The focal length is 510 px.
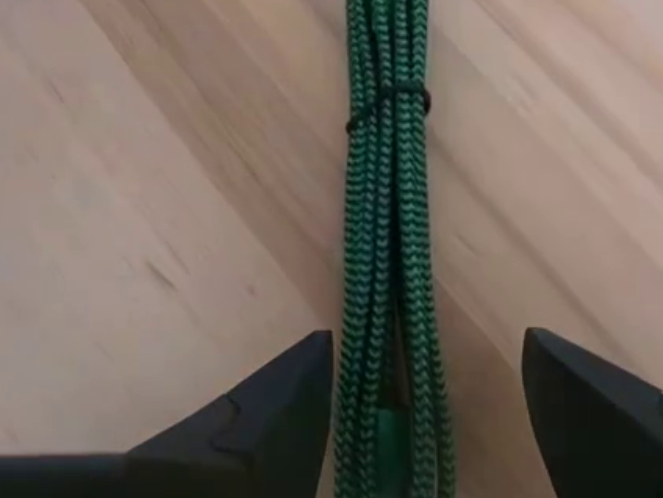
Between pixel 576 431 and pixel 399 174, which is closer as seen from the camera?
pixel 576 431

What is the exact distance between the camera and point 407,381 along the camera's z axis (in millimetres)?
114

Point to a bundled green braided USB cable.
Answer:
(387,213)

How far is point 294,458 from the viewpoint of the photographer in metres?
0.07

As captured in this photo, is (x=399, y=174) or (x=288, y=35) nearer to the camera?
(x=399, y=174)

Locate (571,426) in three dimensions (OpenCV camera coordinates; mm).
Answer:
(40, 30, 81)

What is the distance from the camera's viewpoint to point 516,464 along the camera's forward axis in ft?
0.37

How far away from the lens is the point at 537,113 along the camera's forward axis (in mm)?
132

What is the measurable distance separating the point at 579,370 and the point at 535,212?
0.06 m

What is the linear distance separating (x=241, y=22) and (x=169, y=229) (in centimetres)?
6.0

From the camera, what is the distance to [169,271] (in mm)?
127

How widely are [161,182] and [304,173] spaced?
0.04 metres

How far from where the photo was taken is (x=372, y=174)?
0.12 metres

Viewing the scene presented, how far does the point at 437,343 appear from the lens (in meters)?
0.11

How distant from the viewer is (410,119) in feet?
0.40

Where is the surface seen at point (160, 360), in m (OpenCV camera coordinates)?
(-0.039, 0.026, 0.122)

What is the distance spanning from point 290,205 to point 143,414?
2.32 inches
